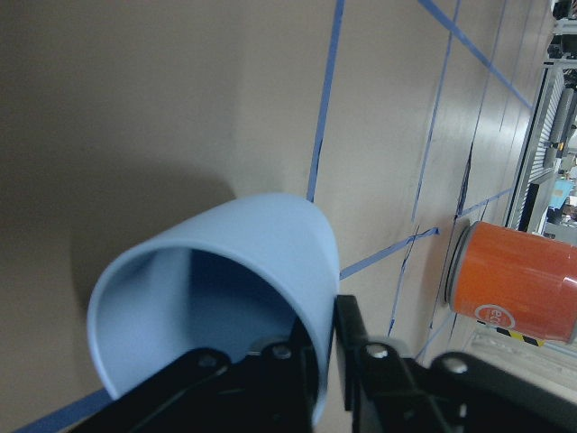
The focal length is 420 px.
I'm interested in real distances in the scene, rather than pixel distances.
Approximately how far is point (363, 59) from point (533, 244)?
1.737 ft

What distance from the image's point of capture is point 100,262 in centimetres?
15.9

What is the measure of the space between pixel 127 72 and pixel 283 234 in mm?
81

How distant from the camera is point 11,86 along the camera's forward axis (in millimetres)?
121

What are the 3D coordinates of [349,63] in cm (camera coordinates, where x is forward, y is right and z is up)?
(28.2, 3.8, 10.3)

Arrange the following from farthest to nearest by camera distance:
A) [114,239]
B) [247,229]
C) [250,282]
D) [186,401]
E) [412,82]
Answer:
[412,82] > [250,282] > [114,239] > [247,229] > [186,401]

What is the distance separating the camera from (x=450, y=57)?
1.520ft

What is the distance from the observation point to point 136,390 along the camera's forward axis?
0.315 ft

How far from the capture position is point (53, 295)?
147mm

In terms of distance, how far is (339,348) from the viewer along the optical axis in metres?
0.138

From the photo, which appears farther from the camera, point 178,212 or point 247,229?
point 178,212

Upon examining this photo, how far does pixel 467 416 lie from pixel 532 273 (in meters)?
0.630

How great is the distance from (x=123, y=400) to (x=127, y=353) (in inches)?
2.54

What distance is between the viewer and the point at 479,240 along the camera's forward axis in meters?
0.705

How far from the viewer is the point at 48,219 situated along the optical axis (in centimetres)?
13.9

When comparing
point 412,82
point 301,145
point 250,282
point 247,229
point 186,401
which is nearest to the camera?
point 186,401

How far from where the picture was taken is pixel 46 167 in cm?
13.5

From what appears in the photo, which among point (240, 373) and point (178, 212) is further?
point (178, 212)

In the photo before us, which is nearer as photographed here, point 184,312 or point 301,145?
point 184,312

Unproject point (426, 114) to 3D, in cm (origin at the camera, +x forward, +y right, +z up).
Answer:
(44.4, 14.3, 10.8)

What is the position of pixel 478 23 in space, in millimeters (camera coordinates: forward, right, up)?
(526, 235, 242)

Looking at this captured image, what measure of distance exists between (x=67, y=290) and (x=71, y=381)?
0.039 m

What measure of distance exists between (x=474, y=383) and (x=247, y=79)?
16.1 cm
